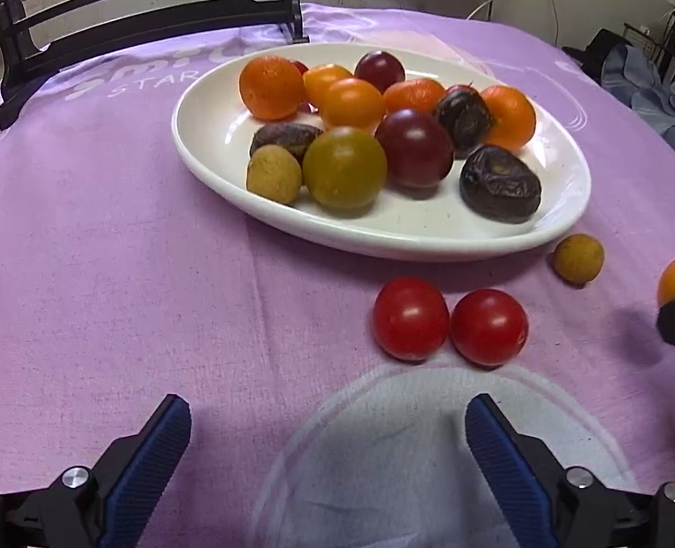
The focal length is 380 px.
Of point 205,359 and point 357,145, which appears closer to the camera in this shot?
point 205,359

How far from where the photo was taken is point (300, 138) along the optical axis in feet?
0.581

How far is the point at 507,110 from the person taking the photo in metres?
0.208

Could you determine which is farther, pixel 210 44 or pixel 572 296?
pixel 210 44

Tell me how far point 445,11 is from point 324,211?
1086 mm

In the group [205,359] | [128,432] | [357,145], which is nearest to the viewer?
[128,432]

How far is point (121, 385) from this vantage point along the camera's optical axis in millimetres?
123

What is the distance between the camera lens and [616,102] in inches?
14.46

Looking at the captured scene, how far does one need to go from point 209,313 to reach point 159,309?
23 millimetres

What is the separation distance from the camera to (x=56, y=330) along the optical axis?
133 mm

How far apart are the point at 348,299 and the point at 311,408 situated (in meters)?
0.048

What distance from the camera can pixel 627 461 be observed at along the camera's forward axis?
0.111 meters

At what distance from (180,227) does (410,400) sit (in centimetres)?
13.3

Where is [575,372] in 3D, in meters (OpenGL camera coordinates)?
(0.105, -0.041, -0.140)

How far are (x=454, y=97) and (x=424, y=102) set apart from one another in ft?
0.077

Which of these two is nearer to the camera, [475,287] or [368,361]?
[368,361]

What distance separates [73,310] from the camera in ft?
0.462

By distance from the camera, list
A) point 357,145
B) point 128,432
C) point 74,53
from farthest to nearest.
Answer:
1. point 74,53
2. point 357,145
3. point 128,432

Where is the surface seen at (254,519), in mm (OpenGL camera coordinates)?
(-26, -77, -100)

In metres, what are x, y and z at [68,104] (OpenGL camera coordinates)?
(-0.257, 0.170, -0.272)

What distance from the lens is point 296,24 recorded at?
32.8cm

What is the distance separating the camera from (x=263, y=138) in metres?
0.180

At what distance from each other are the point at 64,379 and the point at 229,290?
8.1 cm
